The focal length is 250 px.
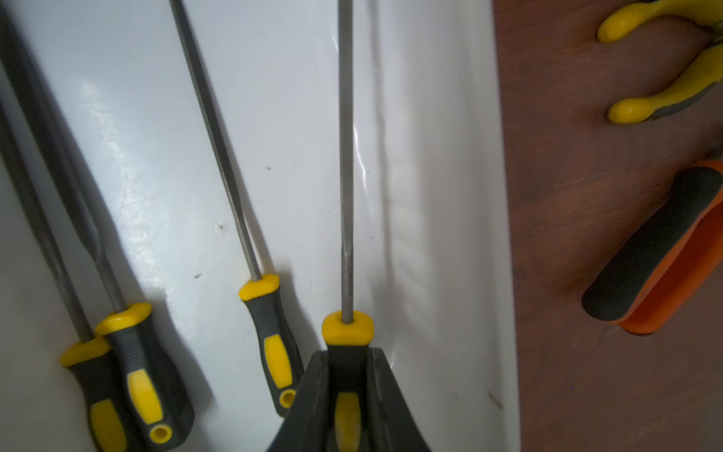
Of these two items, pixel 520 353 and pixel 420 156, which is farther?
pixel 520 353

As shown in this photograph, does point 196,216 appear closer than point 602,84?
Yes

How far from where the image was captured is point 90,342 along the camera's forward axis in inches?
3.74

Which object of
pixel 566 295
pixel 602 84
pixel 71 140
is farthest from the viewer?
pixel 566 295

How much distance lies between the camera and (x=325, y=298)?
11.6cm

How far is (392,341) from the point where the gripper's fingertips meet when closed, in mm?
46

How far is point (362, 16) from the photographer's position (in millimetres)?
96

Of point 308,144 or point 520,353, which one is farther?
point 520,353

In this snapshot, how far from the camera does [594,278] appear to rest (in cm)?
15.8

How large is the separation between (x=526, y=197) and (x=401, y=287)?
8.1cm

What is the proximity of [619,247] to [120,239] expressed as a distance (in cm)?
25.9

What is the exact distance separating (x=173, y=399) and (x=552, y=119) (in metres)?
0.211

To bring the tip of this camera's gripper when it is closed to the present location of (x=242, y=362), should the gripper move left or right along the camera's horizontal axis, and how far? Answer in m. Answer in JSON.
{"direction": "left", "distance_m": 0.051}

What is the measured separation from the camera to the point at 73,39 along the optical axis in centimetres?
8.1

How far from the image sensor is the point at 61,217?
8.8 cm

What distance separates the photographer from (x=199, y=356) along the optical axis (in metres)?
0.112

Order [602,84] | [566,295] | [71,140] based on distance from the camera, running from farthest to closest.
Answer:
1. [566,295]
2. [602,84]
3. [71,140]

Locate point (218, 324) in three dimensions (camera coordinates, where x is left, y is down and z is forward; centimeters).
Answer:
(5.8, 4.1, 11.0)

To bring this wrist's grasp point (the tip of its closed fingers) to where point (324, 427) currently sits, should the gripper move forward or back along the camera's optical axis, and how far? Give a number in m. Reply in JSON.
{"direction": "back", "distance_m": 0.025}

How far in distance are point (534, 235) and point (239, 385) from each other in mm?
169

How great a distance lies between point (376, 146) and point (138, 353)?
0.119 m

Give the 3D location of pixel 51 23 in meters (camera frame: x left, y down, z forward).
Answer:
(0.094, -0.058, 0.079)

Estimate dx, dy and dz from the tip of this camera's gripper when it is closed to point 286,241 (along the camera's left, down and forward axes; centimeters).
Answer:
(2.8, -4.4, 1.1)

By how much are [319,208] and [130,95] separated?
0.244ft

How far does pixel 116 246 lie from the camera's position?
9.5 cm

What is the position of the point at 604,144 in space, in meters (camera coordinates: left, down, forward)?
(-0.137, -0.040, 0.137)

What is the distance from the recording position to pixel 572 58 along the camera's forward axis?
123 mm
